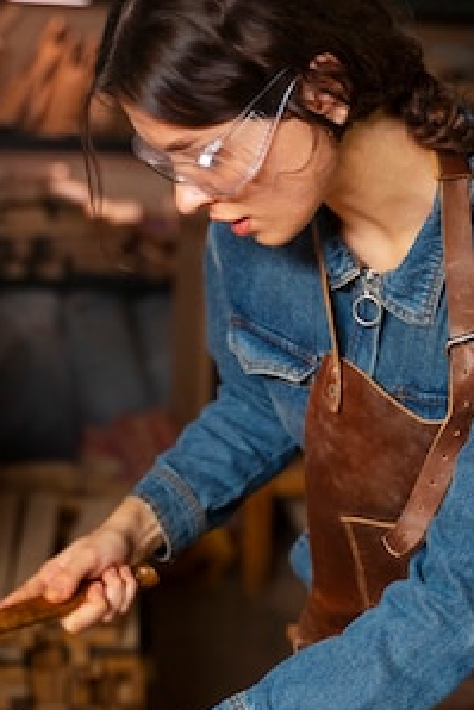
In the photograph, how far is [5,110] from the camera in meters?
8.32

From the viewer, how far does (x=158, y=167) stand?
207cm

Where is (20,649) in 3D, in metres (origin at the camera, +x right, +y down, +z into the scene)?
(-0.65, 0.88, 4.75)

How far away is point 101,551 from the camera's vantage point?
2.38 m

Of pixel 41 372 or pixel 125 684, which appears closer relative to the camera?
pixel 125 684

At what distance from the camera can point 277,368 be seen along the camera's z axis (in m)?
2.45

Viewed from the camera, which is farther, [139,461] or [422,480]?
[139,461]

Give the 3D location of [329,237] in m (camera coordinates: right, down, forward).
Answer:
(0.13, -0.17, 2.33)

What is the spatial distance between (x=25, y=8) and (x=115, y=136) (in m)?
0.90

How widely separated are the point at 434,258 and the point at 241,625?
188 inches

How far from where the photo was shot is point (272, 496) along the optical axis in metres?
7.23

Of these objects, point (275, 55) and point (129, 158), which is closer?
point (275, 55)

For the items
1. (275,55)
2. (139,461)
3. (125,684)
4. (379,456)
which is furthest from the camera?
(139,461)

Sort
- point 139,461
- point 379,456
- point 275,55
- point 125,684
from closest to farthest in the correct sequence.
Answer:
point 275,55, point 379,456, point 125,684, point 139,461

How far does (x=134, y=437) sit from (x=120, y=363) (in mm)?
1002

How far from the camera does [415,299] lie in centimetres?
218

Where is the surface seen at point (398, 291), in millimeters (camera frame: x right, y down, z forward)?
(223, -87, 2206)

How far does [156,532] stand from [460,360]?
67cm

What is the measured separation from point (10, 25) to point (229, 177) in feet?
22.5

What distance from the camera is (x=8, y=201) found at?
8.11 metres

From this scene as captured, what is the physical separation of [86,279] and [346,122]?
6.62 meters

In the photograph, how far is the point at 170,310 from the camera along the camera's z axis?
8.83m

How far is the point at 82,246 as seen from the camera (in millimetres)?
8330
